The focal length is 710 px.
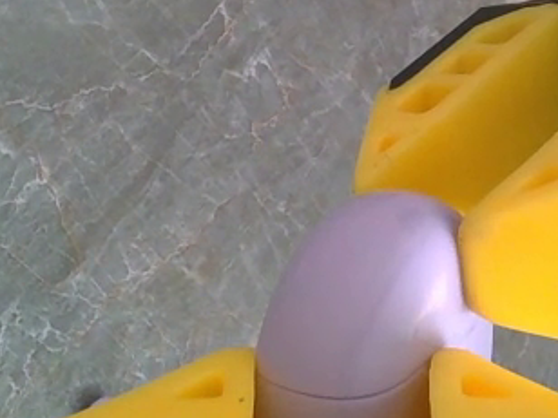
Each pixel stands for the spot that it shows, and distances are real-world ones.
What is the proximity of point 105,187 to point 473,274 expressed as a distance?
0.637 ft

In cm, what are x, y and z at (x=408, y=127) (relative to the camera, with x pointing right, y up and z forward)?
(2.3, 1.5, 12.6)

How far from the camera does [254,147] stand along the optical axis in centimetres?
32.9

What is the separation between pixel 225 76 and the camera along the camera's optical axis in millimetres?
322

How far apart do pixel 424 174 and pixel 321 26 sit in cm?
27.8

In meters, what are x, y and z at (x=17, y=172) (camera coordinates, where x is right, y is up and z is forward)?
(-0.086, 0.013, 0.242)

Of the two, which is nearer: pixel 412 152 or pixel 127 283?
pixel 412 152

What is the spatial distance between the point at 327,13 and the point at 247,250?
0.500ft

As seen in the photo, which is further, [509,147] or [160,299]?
[160,299]

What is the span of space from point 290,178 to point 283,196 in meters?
0.011

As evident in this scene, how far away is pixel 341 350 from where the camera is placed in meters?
0.082

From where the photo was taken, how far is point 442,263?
92 millimetres

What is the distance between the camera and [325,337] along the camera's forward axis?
0.272 ft

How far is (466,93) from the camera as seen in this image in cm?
12.6

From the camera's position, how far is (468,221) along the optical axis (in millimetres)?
95

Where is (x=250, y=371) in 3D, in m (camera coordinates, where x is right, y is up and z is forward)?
(-0.003, -0.019, 0.087)

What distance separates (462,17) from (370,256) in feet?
1.576

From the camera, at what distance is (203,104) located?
309mm

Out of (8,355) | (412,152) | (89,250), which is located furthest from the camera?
(89,250)

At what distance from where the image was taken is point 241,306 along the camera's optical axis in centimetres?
30.9

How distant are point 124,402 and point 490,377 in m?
0.040

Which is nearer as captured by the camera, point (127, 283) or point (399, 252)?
point (399, 252)

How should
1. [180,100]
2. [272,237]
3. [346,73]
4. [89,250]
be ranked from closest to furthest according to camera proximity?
1. [89,250]
2. [180,100]
3. [272,237]
4. [346,73]
